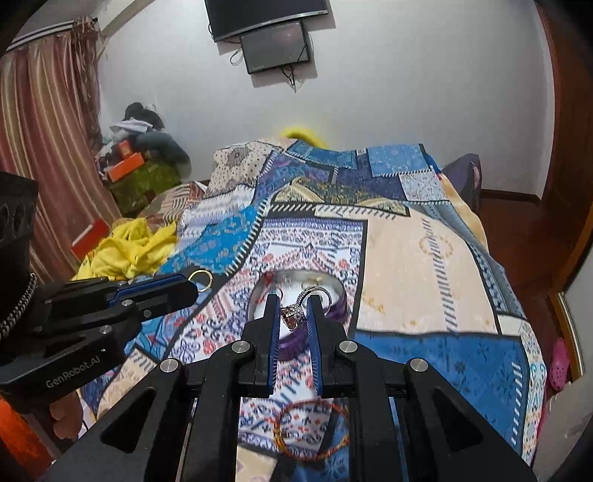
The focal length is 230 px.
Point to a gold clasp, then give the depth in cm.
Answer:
[279,440], 12.9 cm

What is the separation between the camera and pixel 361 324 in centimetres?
21.2

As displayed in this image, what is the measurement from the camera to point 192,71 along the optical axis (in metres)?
1.18

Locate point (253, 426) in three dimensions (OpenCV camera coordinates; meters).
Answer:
(-0.033, 0.149, 0.139)

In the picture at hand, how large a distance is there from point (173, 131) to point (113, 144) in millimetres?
517

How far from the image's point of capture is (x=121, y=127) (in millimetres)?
1221

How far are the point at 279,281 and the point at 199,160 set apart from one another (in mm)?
1729

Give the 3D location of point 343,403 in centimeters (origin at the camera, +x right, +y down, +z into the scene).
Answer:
(4.0, 13.2, 15.2)

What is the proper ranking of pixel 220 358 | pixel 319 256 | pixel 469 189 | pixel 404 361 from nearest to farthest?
pixel 220 358, pixel 404 361, pixel 319 256, pixel 469 189

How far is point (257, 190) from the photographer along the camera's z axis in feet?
1.93

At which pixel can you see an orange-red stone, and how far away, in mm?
(295, 311), 130 mm

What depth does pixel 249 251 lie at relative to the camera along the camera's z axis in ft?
1.16

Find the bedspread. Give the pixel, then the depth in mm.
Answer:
(428, 260), 266 mm

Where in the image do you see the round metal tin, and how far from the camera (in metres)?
(336, 302), 0.204 metres

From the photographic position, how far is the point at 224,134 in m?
1.49

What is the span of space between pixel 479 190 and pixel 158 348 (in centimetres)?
158.1

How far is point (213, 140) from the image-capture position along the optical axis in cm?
153.0

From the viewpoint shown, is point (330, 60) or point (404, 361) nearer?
point (404, 361)

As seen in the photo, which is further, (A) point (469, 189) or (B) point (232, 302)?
(A) point (469, 189)

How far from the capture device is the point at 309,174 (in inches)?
26.41

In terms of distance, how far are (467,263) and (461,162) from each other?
1.28 metres
